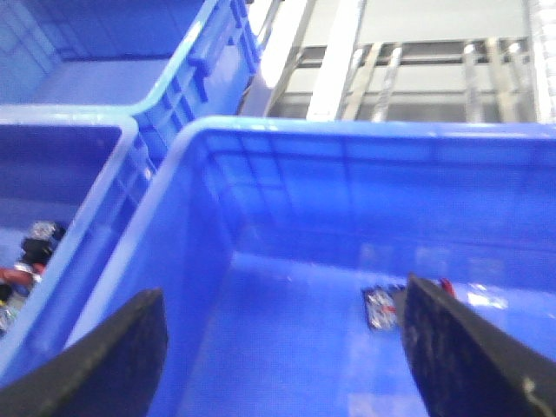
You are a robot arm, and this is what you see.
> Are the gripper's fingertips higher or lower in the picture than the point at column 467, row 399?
higher
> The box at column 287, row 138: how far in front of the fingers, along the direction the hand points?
10.1 in
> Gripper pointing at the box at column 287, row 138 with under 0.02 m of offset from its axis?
yes
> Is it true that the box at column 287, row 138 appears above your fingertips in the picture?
yes
